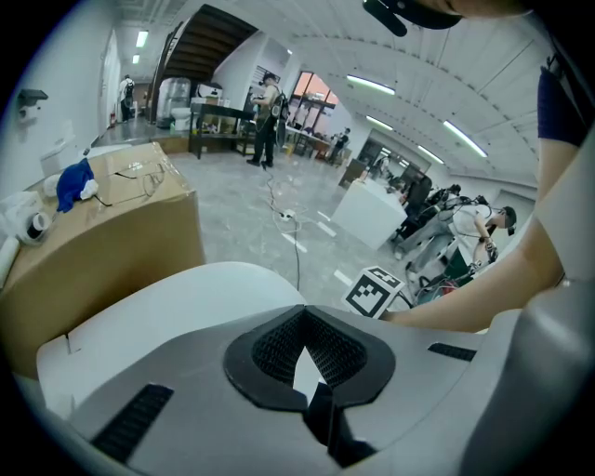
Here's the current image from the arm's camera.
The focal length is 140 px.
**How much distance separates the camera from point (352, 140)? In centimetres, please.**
444.2 centimetres.

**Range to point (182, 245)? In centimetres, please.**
29.8 centimetres.

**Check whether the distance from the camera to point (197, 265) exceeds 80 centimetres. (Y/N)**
N.

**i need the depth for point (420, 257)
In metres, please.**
1.496 metres.

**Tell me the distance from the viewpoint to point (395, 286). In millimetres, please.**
184 millimetres.

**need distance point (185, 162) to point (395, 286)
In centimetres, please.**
263.2 centimetres.

